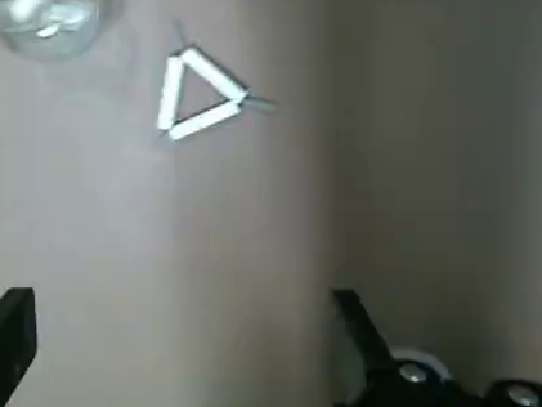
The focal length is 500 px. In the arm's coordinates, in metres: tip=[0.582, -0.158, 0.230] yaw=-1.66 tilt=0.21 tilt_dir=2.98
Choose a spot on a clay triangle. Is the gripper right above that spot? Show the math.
Clay triangle: pixel (196, 95)
Where the gripper would land: (210, 99)
Error right in the image ≈ -0.010 m
Error up in the image ≈ 0.002 m
Image right, in the arm's axes = (cos(yaw), sin(yaw)) = (cos(-1.66), sin(-1.66)) = (-0.089, -0.996)
Image up, in the arm's axes = (-sin(yaw), cos(yaw)) = (0.996, -0.089)
Move = error right × image right + error up × image up = -0.010 × (-0.089, -0.996) + 0.002 × (0.996, -0.089) = (0.003, 0.010) m
Goal = tip + move = (0.582, -0.158) + (0.003, 0.010) = (0.585, -0.148) m
Length of the move = √(0.003² + 0.010²) = 0.010 m
Lined up (within 0.02 m)? 0.010 < 0.02, so yes
